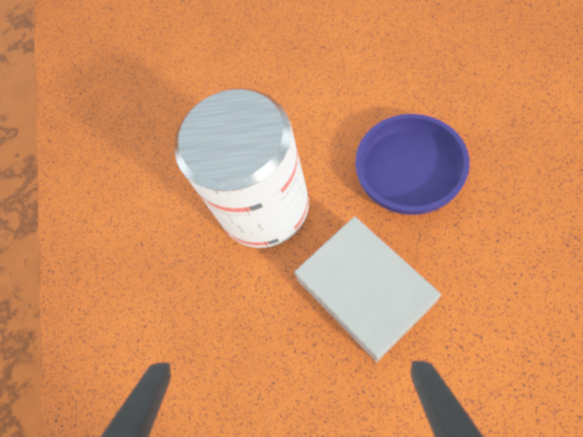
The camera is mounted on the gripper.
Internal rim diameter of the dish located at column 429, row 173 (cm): 7.8 centimeters
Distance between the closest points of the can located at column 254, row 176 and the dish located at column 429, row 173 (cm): 4.2 centimeters
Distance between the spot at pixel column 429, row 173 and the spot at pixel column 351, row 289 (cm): 12.0 centimeters
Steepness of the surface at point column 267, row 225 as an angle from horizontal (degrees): 90 deg
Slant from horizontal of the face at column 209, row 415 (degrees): 0 deg
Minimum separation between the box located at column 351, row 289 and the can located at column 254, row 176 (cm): 2.9 centimeters
